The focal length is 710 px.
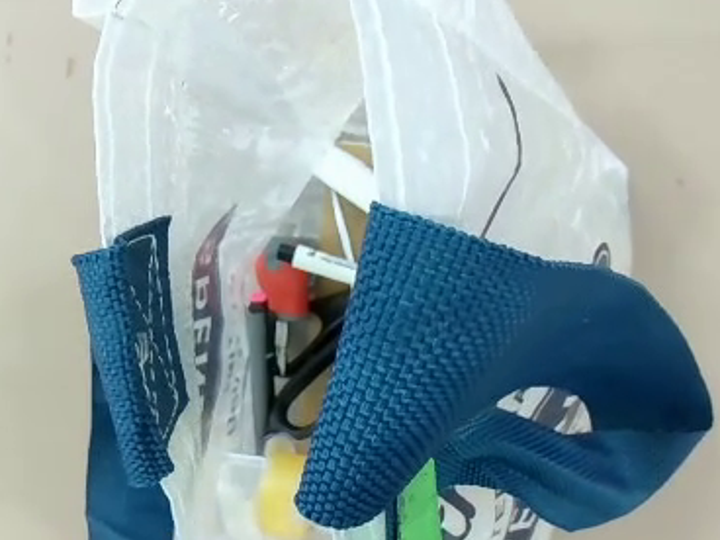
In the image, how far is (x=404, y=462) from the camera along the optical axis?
3.69 inches

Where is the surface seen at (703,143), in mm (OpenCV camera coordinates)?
(172, -66, 326)

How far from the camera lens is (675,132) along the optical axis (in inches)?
12.93

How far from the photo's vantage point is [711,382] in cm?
34.1

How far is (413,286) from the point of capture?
89mm

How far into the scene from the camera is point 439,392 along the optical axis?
0.301ft

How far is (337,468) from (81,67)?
0.38 meters

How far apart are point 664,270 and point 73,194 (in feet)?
1.13

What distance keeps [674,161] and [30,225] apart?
0.38 meters

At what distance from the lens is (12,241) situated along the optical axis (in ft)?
1.42

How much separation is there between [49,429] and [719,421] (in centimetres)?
42.6

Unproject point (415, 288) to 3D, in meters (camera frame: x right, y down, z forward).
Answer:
(0.007, 0.002, 0.088)

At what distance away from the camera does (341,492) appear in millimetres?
93

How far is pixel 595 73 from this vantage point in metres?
0.33

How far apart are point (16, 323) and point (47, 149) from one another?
0.12 m

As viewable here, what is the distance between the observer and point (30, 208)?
0.43 metres

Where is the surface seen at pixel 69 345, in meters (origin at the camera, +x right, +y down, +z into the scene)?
(-0.190, 0.047, 0.435)
